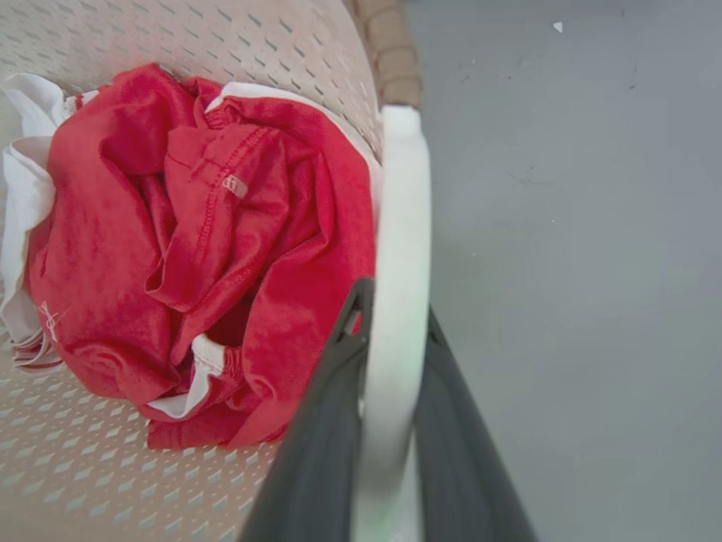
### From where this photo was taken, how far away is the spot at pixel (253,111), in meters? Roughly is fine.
0.21 meters

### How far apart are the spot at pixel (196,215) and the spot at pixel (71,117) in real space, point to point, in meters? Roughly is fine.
0.09 meters

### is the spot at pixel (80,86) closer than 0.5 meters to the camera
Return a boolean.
True

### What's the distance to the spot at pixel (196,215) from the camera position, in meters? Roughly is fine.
0.21 meters

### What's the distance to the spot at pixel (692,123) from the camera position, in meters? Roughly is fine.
0.21 meters

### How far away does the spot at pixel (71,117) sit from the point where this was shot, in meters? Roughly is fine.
0.21 meters

